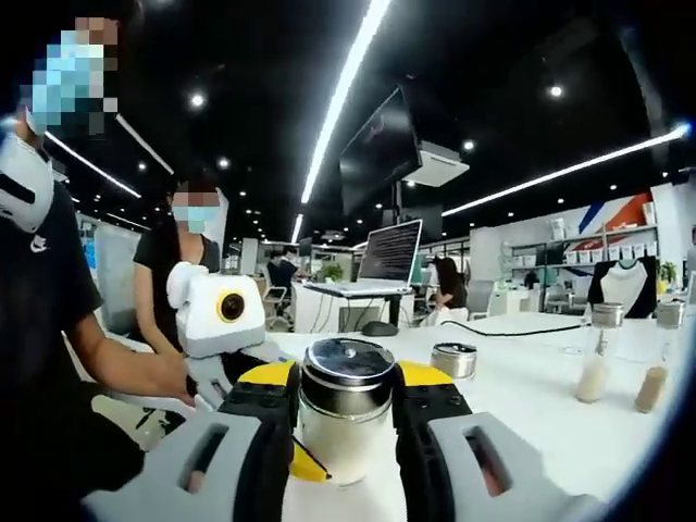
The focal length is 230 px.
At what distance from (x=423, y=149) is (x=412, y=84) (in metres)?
0.90

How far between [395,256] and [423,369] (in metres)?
0.75

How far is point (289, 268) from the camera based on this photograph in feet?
11.79

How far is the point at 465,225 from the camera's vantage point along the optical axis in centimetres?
524.3

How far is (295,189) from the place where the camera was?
4.92m

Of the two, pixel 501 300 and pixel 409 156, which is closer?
pixel 409 156

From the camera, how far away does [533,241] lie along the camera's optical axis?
3920 mm

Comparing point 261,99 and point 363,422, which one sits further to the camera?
point 261,99

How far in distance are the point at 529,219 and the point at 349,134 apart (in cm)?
445.8

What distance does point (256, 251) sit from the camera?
6.38m

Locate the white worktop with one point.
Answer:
[522,402]

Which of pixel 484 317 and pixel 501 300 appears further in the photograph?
pixel 501 300

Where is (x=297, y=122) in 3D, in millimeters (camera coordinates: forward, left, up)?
(2764, 680, 1941)

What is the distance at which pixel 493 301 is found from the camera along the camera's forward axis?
2.71 meters

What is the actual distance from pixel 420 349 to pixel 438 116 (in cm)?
303.1

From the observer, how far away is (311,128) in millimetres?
2915

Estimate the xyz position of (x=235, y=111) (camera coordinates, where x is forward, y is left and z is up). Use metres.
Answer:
(2.396, 1.513, 2.043)

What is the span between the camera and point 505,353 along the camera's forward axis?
14.27 inches
